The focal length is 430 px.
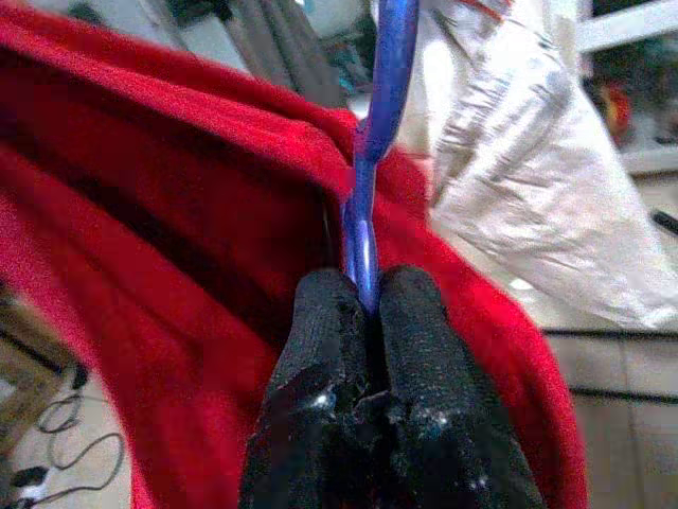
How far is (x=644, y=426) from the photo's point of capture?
0.788m

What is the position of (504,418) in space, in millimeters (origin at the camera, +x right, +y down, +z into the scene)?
(23, 24, 59)

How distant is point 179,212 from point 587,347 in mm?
970

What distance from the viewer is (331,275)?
0.086m

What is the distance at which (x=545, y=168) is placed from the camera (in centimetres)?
46.6

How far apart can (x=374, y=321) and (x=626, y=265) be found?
53.8 centimetres

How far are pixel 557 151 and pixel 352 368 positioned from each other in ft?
1.524

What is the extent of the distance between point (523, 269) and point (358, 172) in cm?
54.3

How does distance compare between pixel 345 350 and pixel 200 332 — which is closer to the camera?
pixel 345 350

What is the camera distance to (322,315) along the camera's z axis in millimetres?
72

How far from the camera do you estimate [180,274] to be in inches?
4.90

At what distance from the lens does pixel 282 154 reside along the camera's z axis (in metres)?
0.098

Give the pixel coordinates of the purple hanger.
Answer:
(372, 138)

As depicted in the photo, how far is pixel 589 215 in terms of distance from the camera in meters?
0.481

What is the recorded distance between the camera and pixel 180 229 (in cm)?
13.0

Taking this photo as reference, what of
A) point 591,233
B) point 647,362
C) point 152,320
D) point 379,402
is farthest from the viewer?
point 647,362

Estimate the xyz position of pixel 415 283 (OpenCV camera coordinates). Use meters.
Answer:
(0.015, 0.007, 0.083)

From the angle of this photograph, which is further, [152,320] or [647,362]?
[647,362]
